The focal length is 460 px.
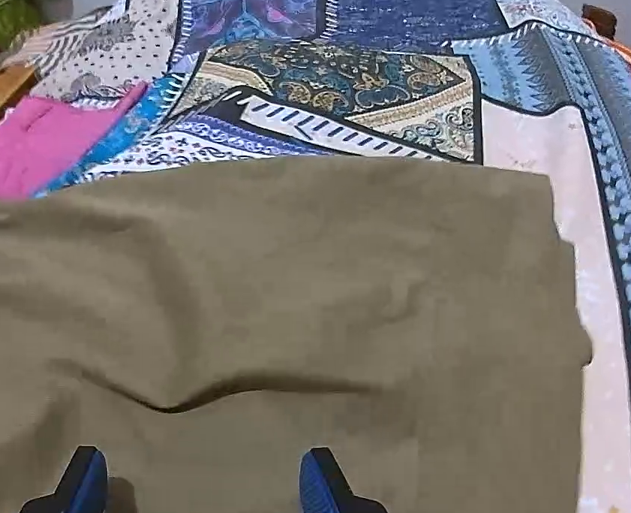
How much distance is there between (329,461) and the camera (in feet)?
0.333

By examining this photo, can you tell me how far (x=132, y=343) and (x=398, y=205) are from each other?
142mm

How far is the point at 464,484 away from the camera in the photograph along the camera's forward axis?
152 mm

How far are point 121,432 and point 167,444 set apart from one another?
0.64 inches

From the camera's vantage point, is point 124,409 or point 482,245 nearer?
point 124,409

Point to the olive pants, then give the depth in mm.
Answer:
[214, 330], 167 mm

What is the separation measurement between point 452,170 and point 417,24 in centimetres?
30.6

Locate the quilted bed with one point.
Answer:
[610,270]

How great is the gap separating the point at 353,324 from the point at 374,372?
0.070 feet

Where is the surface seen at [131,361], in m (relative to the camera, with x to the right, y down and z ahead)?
(-0.065, 0.037, 0.152)

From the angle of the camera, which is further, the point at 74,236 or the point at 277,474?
the point at 74,236

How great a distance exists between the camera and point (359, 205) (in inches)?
8.89

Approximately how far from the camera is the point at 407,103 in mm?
335

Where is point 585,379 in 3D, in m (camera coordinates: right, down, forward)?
(0.143, 0.053, 0.205)

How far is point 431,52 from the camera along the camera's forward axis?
0.428 meters

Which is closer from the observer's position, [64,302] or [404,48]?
[64,302]

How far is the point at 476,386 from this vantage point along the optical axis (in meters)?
0.179

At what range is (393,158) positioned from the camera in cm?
24.9

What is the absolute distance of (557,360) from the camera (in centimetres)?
19.1
